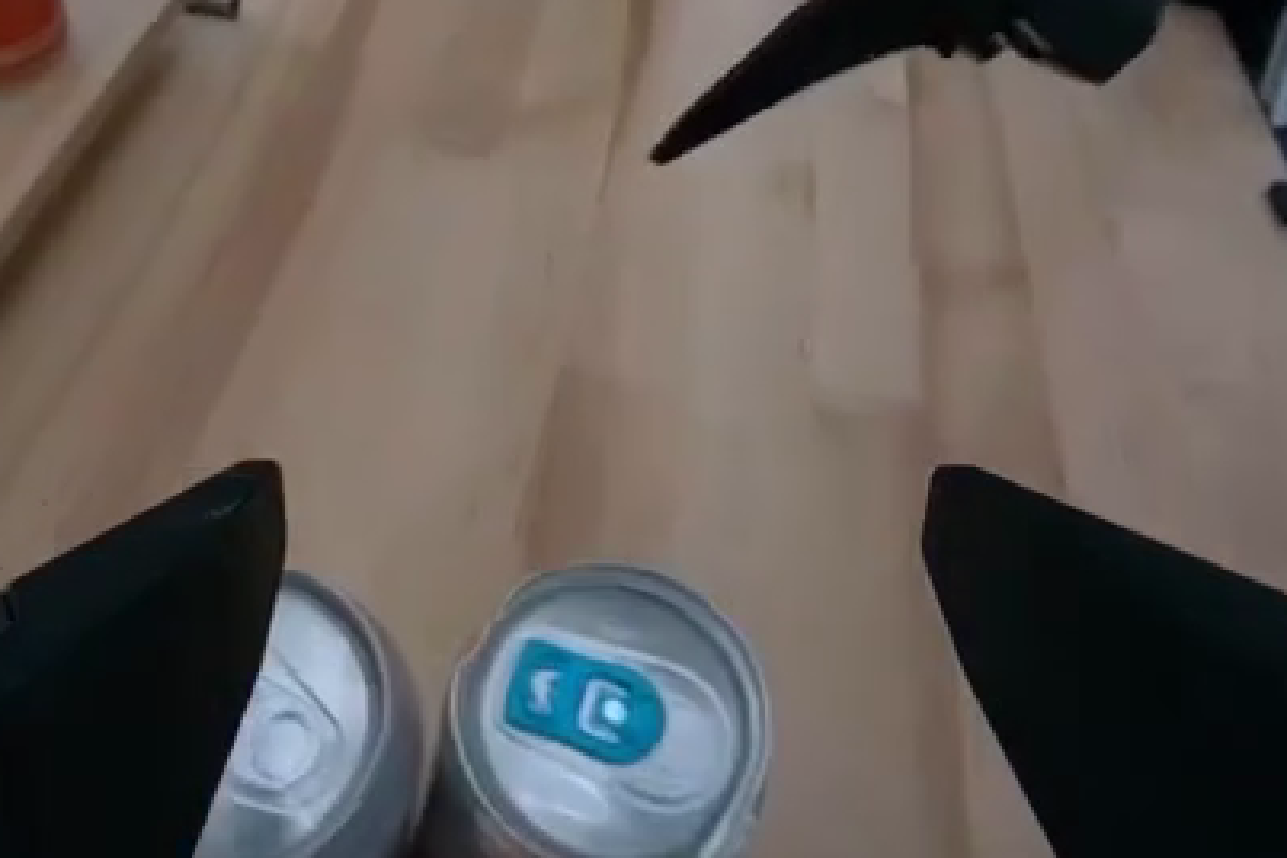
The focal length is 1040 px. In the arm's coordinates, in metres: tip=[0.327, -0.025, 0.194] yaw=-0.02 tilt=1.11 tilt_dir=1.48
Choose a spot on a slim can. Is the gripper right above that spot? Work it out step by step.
Slim can: at (603, 757)
Going straight down, the gripper lands at: (527, 768)
Error right in the image ≈ 0.012 m
Error up in the image ≈ 0.002 m
Image right, in the arm's axes = (cos(yaw), sin(yaw)) = (cos(-0.02), sin(-0.02)) = (1.000, -0.020)
Image up, in the arm's axes = (-sin(yaw), cos(yaw)) = (0.020, 1.000)
Move = error right * image right + error up * image up = 0.012 * (1.000, -0.020) + 0.002 * (0.020, 1.000) = (0.012, 0.002) m
New position = tip + move = (0.327, -0.025) + (0.012, 0.002) = (0.339, -0.023) m
Distance to move = sqrt(0.012^2 + 0.002^2) = 0.012 m
Lined up (within 0.02 m)? 0.012 < 0.02, so yes
